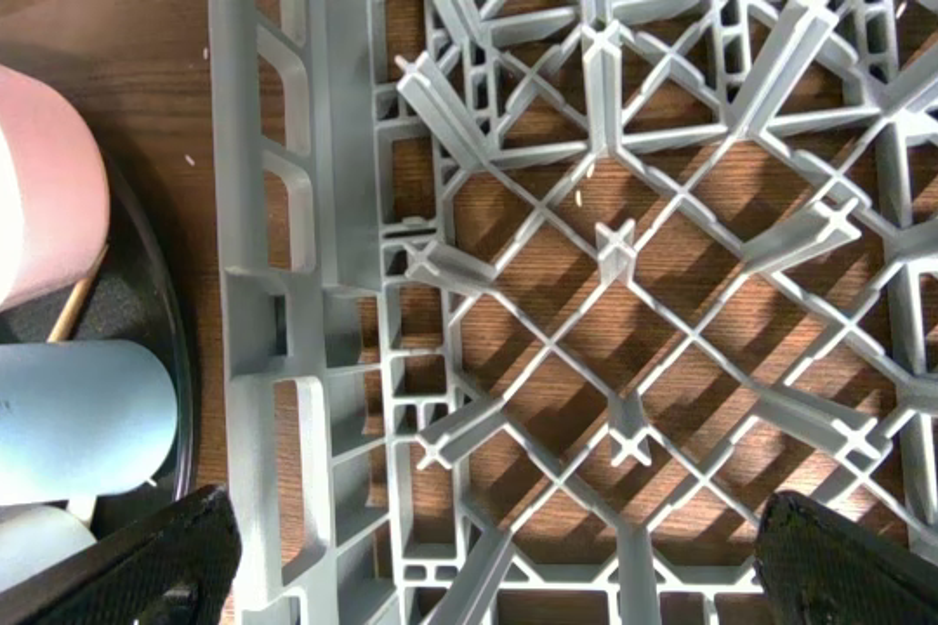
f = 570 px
* **wrist cam up-down from the tool axis to the pink bowl at (19, 174):** 0.029 metres up
* **lateral correction for the pink bowl at (19, 174):** left
